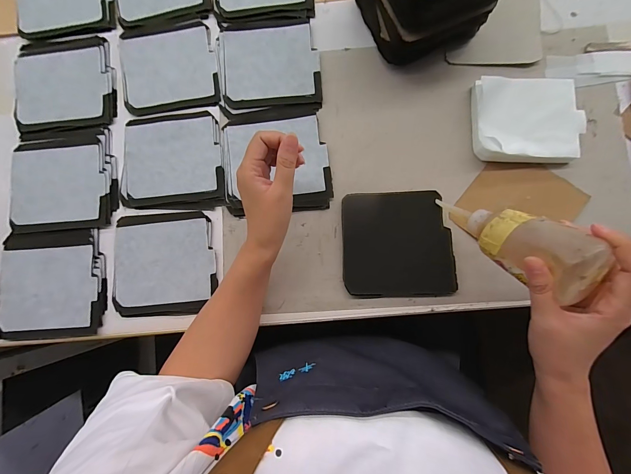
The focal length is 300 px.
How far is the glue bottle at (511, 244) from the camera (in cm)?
30.4
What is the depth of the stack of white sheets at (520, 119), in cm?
39.2
